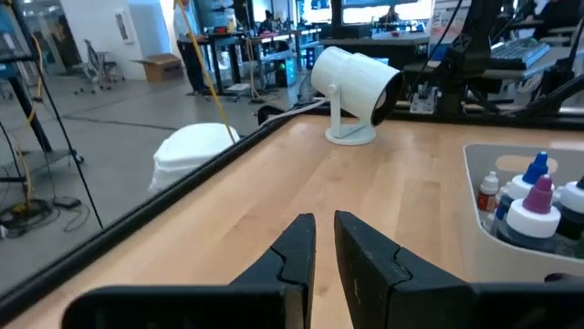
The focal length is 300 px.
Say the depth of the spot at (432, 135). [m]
0.615 m from the camera.

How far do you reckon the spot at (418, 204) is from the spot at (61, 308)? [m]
My estimate is 0.424 m.

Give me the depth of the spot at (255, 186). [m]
Its depth is about 0.479 m.

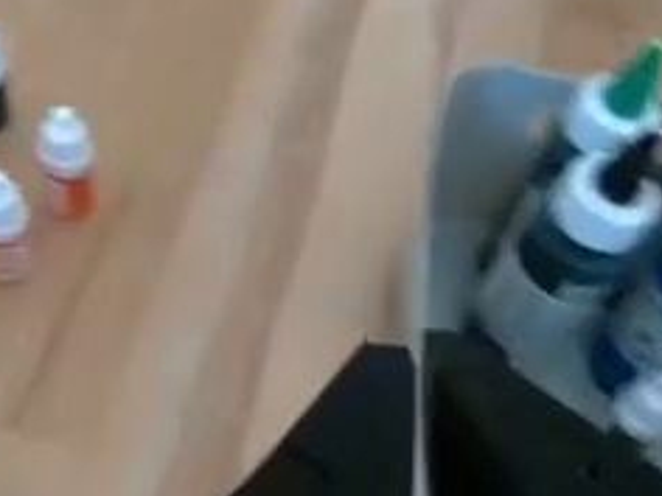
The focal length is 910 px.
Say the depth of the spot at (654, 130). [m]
0.275 m from the camera.

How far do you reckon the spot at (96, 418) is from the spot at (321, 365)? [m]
My estimate is 0.079 m.

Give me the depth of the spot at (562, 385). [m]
Its depth is about 0.338 m.

